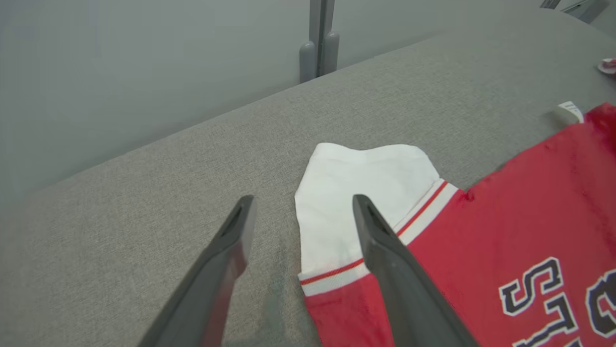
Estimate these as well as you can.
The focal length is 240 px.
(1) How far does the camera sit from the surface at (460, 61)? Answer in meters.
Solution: It's roughly 0.352 meters from the lens.
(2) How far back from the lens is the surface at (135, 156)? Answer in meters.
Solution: Around 0.263 meters.
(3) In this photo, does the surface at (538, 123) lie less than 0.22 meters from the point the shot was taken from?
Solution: no
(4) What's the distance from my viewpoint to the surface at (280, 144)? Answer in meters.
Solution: Around 0.264 meters.
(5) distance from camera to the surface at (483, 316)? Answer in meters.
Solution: The camera is 0.172 meters from the surface at (483, 316).
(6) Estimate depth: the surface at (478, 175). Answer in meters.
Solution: 0.244 meters or so.
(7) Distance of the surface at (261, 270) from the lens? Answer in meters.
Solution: 0.195 meters from the camera.
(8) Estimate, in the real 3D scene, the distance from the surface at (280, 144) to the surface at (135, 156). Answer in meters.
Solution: It comes to 0.159 meters.
